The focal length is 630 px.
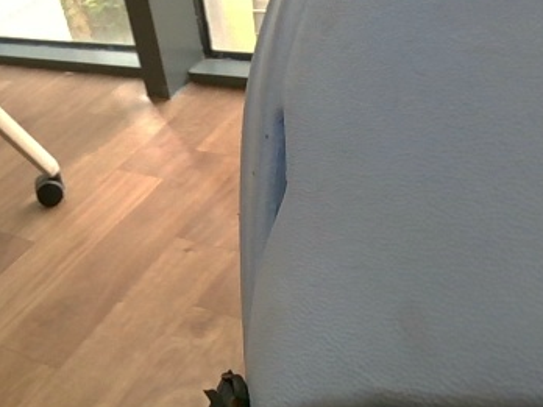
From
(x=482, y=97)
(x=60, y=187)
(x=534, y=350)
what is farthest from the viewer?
(x=60, y=187)

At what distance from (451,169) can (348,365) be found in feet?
0.097

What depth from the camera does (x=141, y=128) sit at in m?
1.300

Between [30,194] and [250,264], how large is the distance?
1.130m

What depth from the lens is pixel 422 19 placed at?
0.349 feet

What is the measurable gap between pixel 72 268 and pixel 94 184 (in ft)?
0.791

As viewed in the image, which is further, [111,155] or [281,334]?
[111,155]

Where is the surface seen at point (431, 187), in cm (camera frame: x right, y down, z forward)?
(2.0, -0.2, 8.2)

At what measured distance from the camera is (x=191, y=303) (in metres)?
0.853

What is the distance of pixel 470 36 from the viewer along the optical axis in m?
0.100

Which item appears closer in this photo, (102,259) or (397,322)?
(397,322)

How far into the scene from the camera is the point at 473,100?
0.297 feet

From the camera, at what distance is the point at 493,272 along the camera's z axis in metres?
0.073

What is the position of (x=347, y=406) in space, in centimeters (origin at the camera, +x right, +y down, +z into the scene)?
(0.9, 2.3, 7.0)

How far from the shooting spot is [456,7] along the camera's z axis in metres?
0.106

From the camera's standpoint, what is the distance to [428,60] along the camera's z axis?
0.099 metres

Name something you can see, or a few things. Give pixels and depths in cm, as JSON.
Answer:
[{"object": "pale grey shoe", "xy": [479, 158], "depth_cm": 8.4}]
